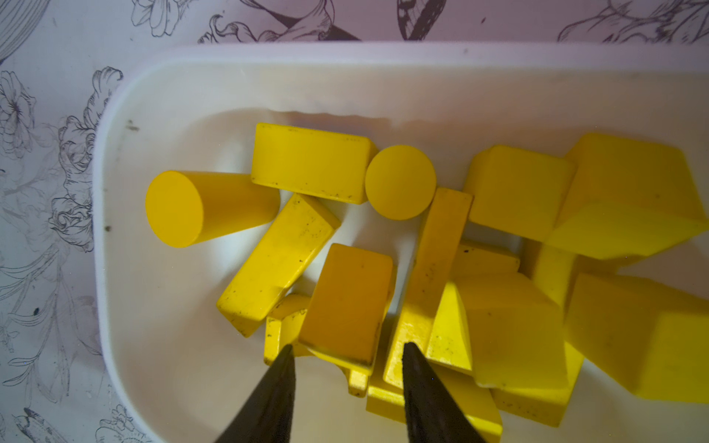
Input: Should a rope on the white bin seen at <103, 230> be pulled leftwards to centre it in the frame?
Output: no
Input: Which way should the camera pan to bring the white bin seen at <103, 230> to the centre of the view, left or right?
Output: left
